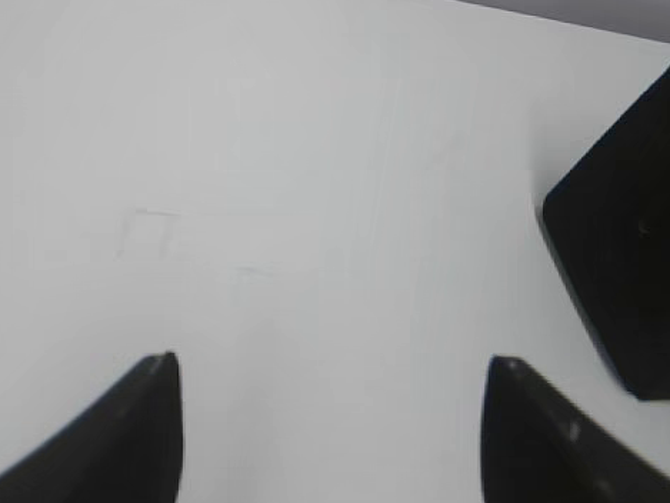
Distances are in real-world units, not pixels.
How far off is pixel column 522, row 290 from pixel column 189, row 129?
9.3 inches
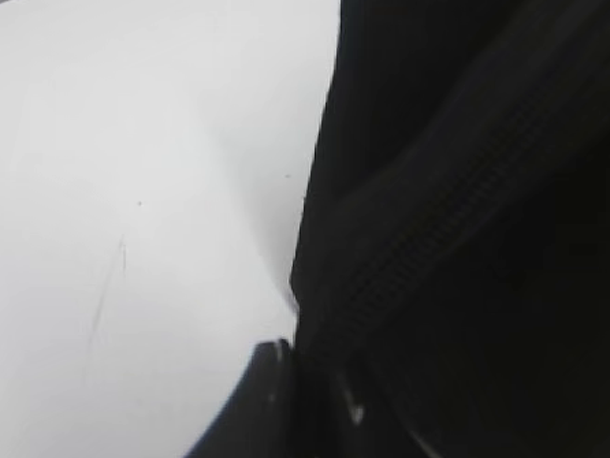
How far off is pixel column 0, row 257 from pixel column 359, row 414?
8.2 inches
